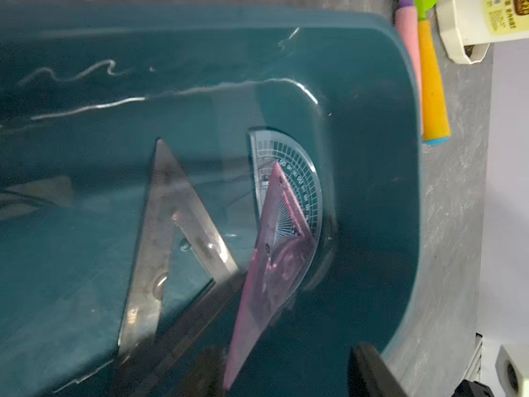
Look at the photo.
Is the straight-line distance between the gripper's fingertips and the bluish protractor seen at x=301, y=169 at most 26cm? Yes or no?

yes

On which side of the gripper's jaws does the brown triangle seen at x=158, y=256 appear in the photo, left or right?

left

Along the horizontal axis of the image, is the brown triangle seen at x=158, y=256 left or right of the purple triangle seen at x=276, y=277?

left

